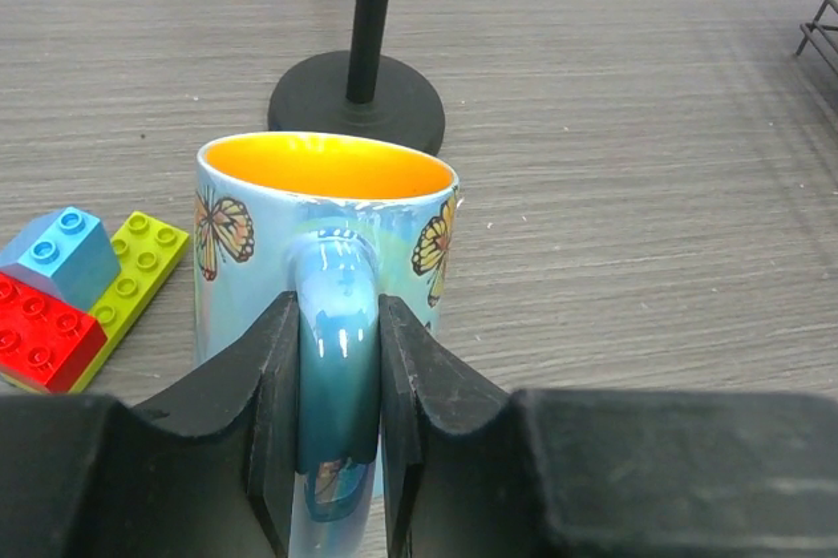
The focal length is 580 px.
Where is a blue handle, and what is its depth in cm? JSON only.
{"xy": [334, 258], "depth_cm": 13.8}
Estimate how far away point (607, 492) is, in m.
0.03
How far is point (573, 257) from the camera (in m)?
0.32
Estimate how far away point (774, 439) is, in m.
0.03
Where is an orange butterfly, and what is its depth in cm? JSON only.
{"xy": [225, 225], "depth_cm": 15.6}
